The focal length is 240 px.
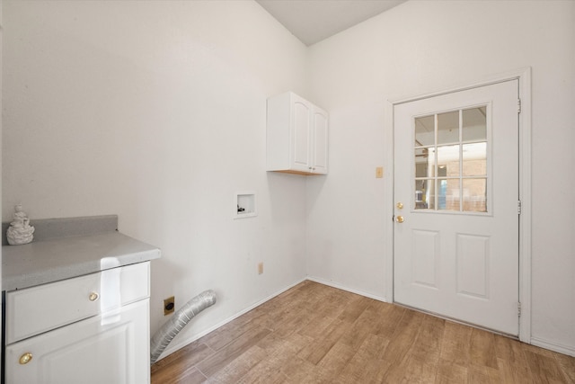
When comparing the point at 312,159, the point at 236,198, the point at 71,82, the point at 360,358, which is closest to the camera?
the point at 71,82

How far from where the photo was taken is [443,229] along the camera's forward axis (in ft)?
7.20

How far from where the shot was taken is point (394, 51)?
2451 mm

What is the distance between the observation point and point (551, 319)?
1754mm

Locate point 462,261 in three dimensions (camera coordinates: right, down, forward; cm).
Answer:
(153, 61, 210)

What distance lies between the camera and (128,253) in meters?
0.98

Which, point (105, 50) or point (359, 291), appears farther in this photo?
point (359, 291)

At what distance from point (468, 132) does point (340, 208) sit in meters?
1.38

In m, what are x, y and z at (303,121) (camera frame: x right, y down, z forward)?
(0.16, -0.73, 2.49)

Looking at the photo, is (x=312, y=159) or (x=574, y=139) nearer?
(x=574, y=139)

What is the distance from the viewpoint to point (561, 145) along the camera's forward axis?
5.66 ft

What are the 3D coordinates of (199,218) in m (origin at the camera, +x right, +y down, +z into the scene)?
(-0.69, 0.21, 1.90)

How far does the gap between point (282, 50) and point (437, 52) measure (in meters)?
1.56

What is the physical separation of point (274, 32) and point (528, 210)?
112 inches

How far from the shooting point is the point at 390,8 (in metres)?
2.46

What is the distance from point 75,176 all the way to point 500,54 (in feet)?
10.2

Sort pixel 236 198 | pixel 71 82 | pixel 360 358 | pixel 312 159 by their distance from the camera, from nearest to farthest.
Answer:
pixel 71 82 < pixel 360 358 < pixel 236 198 < pixel 312 159

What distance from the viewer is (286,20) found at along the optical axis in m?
2.65

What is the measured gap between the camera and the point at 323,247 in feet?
9.71

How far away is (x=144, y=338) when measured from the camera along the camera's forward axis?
1.04m

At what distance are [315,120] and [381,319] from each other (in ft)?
6.77

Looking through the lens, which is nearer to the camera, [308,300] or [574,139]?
[574,139]

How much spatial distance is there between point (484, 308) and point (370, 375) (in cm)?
123
